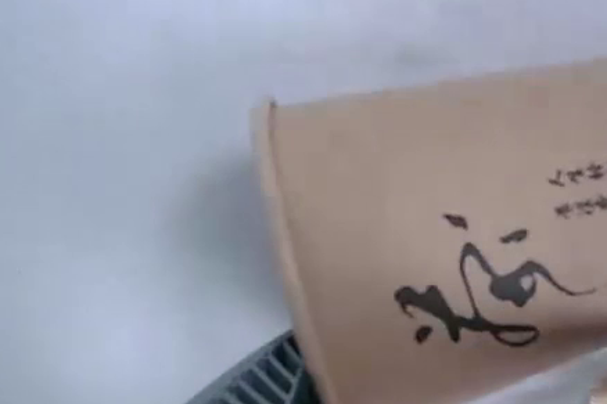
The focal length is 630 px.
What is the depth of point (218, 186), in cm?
15.2
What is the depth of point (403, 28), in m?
0.14
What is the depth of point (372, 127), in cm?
10.5
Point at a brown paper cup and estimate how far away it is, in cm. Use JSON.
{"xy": [480, 228], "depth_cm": 10.2}
